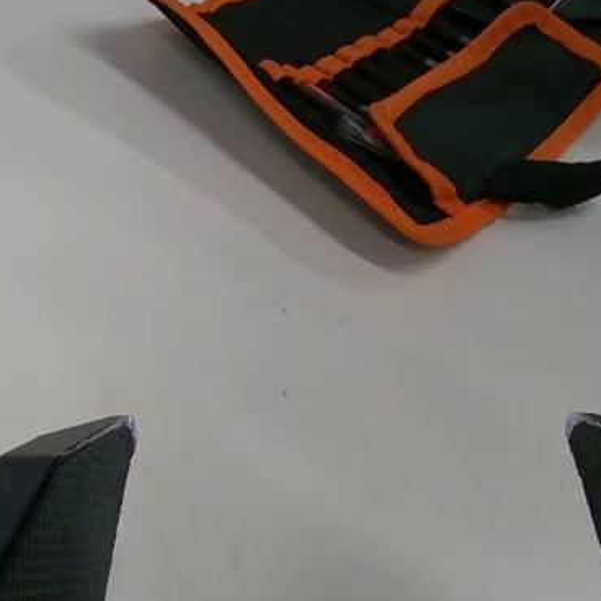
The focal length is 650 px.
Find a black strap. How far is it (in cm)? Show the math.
Location: (557, 180)
Opposite edges: (553, 208), (554, 160)
Span in the image = √((554 - 553)² + (208 - 160)²) = 48 px
True span ≈ 1.6 cm
Distance = focal length × true span / span in the image = 650 × 1.6 / 48 = 21.7 cm
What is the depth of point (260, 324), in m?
0.173
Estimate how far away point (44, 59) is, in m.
0.229
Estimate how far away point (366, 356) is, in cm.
17.2
